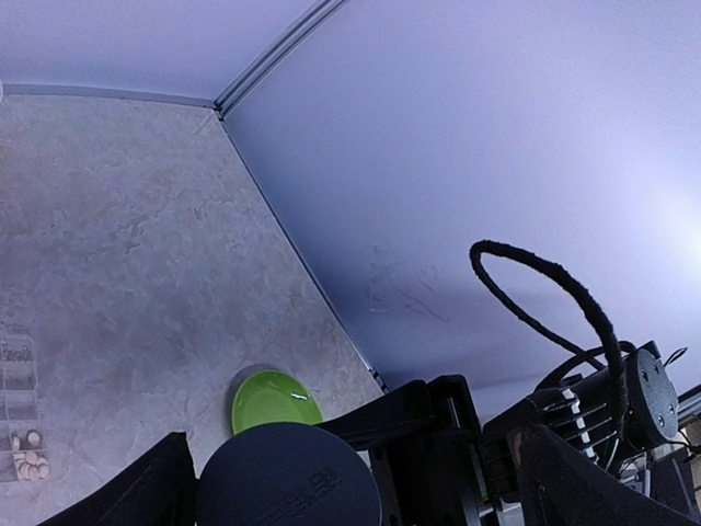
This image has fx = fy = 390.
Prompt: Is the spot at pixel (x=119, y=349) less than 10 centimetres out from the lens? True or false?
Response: false

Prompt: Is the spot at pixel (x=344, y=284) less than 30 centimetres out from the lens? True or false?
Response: false

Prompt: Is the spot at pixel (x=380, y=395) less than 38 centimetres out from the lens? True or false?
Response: false

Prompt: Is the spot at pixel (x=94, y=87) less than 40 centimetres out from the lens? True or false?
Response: false

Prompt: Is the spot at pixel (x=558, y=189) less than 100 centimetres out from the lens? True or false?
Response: true

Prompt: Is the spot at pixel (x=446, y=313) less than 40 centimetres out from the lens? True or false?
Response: false

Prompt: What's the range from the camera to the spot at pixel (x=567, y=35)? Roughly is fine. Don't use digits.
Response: fifty centimetres

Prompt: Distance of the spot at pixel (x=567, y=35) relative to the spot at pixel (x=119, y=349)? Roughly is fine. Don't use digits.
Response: seventy-eight centimetres

